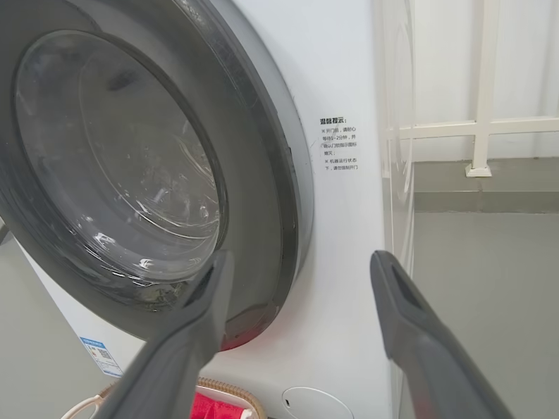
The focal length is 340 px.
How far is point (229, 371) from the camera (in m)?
0.48
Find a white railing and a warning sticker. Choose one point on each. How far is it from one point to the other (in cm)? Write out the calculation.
White railing: pixel (486, 126), depth ≈ 92.0 cm
Warning sticker: pixel (339, 149), depth ≈ 28.4 cm
Difference in the image plane ≈ 50.8 cm
Depth difference = 92.0 − 28.4 = 63.6 cm
Distance = √(difference in the image plane² + depth difference²) = √(50.8² + 63.6²) = 81.4 cm
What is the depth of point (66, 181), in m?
0.45
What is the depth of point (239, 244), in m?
0.31
